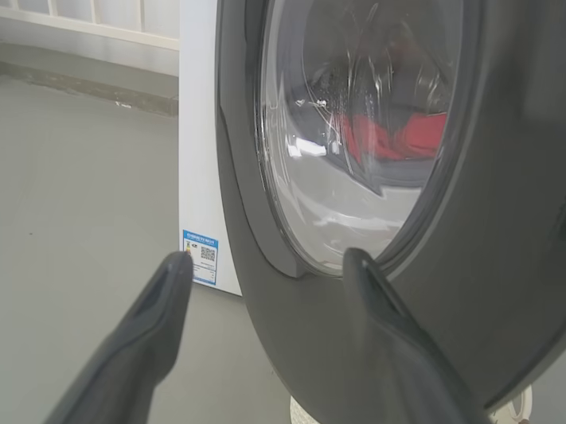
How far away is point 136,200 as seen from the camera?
1008mm

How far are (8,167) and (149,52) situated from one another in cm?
75.1

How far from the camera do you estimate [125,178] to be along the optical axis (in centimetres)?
109.6

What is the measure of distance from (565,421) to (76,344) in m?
0.842

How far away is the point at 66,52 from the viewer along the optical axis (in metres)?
1.633

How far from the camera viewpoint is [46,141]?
3.991 feet

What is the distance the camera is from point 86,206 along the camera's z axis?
955 millimetres

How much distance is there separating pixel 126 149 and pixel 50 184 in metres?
0.286

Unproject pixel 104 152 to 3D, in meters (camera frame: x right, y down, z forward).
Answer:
(-0.565, -0.186, 1.209)

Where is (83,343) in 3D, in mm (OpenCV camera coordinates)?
(-336, 223, 628)

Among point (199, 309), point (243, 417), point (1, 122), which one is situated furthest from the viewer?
point (1, 122)

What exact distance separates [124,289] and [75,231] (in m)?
0.238

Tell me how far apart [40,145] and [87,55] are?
2.060 ft

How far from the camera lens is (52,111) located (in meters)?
1.403

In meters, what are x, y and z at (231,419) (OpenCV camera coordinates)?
(-0.077, 0.312, 0.562)

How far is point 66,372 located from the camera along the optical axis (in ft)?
1.900

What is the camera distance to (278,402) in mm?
595

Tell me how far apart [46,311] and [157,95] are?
957 millimetres

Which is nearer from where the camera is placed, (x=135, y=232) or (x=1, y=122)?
(x=135, y=232)

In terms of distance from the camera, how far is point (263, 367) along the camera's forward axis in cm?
64.5

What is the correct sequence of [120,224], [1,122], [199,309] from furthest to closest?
[1,122], [120,224], [199,309]

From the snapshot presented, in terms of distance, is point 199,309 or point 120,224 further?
point 120,224
